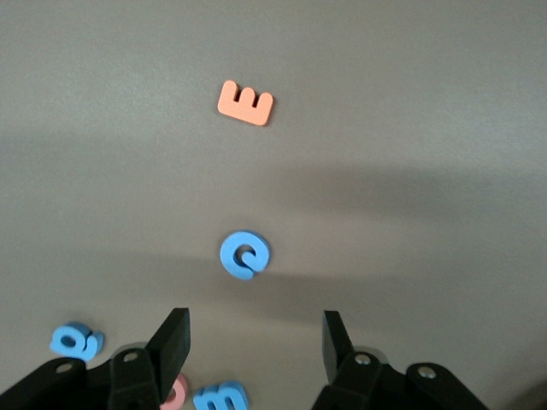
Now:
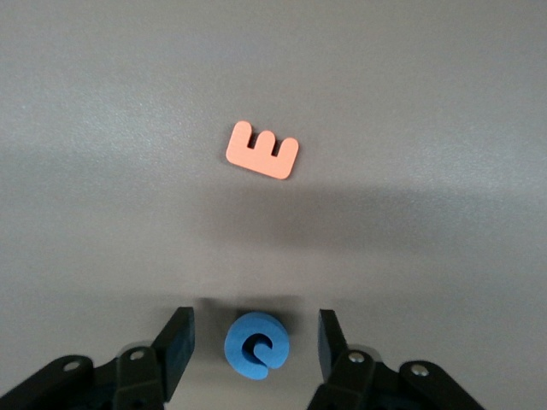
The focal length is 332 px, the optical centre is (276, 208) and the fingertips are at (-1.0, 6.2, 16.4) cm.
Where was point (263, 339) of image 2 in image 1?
[249, 248]
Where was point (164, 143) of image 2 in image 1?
[172, 99]
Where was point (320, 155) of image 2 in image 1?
[292, 106]
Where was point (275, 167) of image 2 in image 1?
[255, 116]
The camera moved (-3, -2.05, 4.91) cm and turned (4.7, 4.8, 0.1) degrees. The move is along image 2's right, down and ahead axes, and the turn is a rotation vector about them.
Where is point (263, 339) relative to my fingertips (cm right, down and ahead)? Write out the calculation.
Same point in image 1: (249, 248)
Lens distortion: small
Corrected for the turn = (249, 248) rotated by (-4.7, -4.8, -0.1) degrees = (220, 277)
Disparity in y = 277 − 339 = -62 px
Pixels from centre = 277 − 208 = 69 px
Depth = (focal length × move down − pixels from centre × move ahead) ÷ disparity = (332 × (-2.05) − 69 × 4.91) ÷ (-62) = (-680.6 − 338.79) ÷ (-62) = -1019.39 ÷ (-62) = 16.4 cm
Right of the camera = (x − centre x) × depth ÷ focal length = (263 − 276) × 16.4 ÷ 332 = -0.6 cm
Down from the camera = (y − centre y) × depth ÷ focal length = (339 − 208) × 16.4 ÷ 332 = 6.5 cm
From the fingertips = (right, down, depth) − fingertips = (-0.6, 6.5, 16.4) − (-1.0, 6.2, 16.4) = (0.4, 0.3, 0.0) cm
Is that point where the fingertips would close? yes
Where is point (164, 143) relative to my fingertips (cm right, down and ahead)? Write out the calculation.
Same point in image 1: (172, 99)
Lens distortion: small
Corrected for the turn = (172, 99) rotated by (-4.7, -4.8, -0.1) degrees = (143, 126)
Disparity in x = 143 − 164 = -21 px
Pixels from centre = 143 − 276 = -133 px
Depth = (focal length × move right − pixels from centre × move ahead) ÷ disparity = (332 × (-3) − (-133) × 4.91) ÷ (-21) = (-996 − (-653.03)) ÷ (-21) = -342.97 ÷ (-21) = 16.3 cm
Right of the camera = (x − centre x) × depth ÷ focal length = (164 − 276) × 16.3 ÷ 332 = -5.5 cm
Down from the camera = (y − centre y) × depth ÷ focal length = (143 − 208) × 16.3 ÷ 332 = -3.2 cm
From the fingertips = (right, down, depth) − fingertips = (-5.5, -3.2, 16.3) − (-1.0, 6.2, 16.4) = (-4.5, -9.4, -0.1) cm
Is that point where the fingertips would close? no
